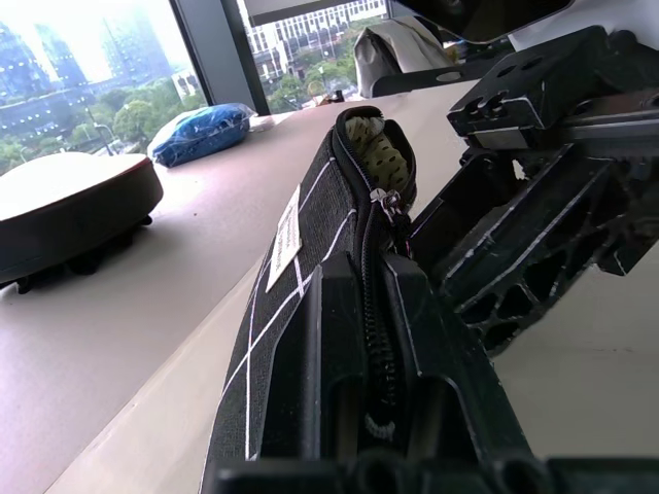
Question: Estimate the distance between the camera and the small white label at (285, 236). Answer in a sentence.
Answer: The small white label at (285, 236) has a depth from the camera of 163 millimetres.

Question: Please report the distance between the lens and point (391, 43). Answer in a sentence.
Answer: The estimated depth of point (391, 43) from the camera is 940 millimetres.

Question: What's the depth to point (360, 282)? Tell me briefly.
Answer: The camera depth at point (360, 282) is 85 millimetres.

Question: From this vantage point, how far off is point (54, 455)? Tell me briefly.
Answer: The distance between the lens and point (54, 455) is 198 millimetres.

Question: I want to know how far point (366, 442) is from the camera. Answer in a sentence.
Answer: Seen from the camera, point (366, 442) lies at a depth of 65 millimetres.

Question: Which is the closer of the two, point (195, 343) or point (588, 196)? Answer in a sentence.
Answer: Of point (195, 343) and point (588, 196), the one in front from the camera's view is point (588, 196).

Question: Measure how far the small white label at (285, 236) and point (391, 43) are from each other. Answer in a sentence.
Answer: The distance of the small white label at (285, 236) from point (391, 43) is about 926 millimetres.

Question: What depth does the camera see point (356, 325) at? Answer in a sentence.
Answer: In this image, the depth of point (356, 325) is roughly 68 millimetres.

